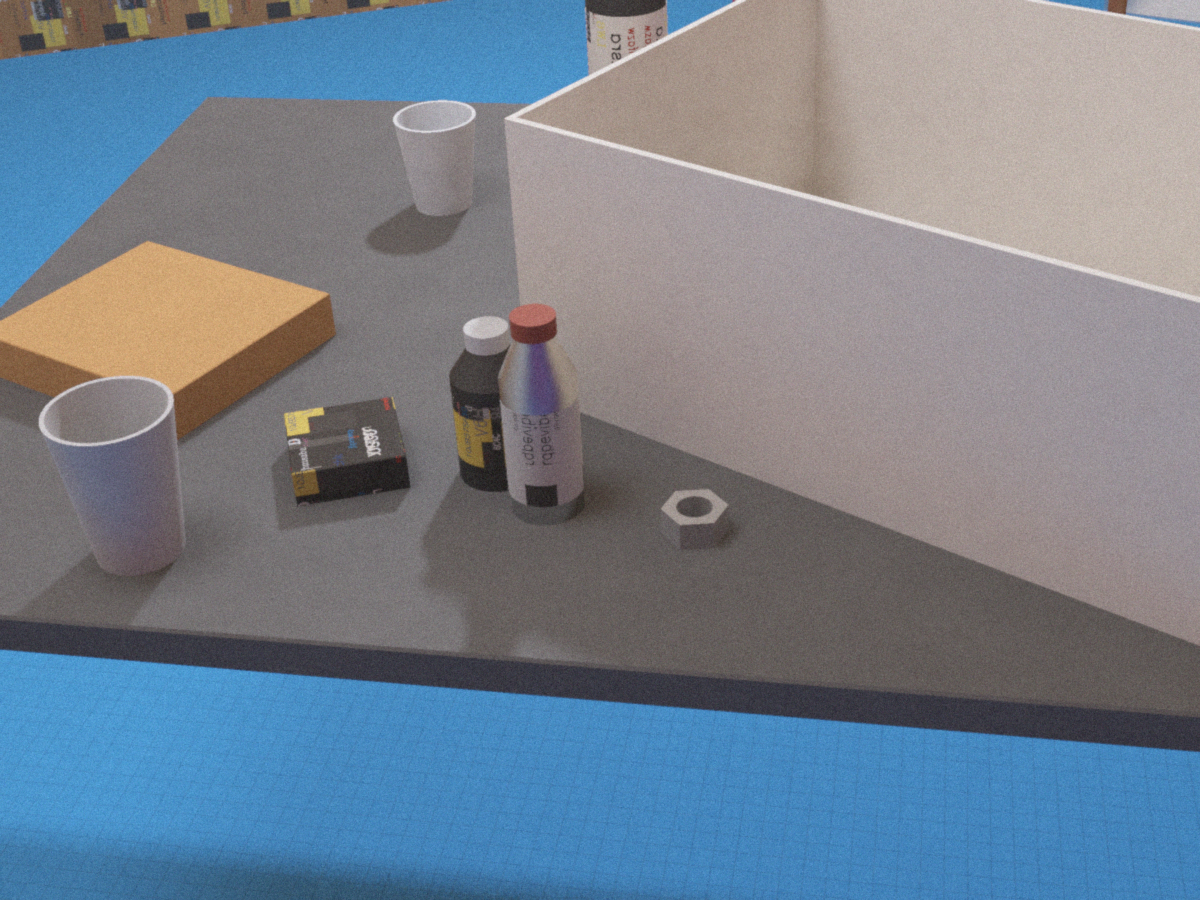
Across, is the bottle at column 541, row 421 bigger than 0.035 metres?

Yes.

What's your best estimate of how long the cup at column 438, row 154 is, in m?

0.1 metres.

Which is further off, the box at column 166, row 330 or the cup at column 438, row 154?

The cup.

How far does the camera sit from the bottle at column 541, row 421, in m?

1.1 metres.

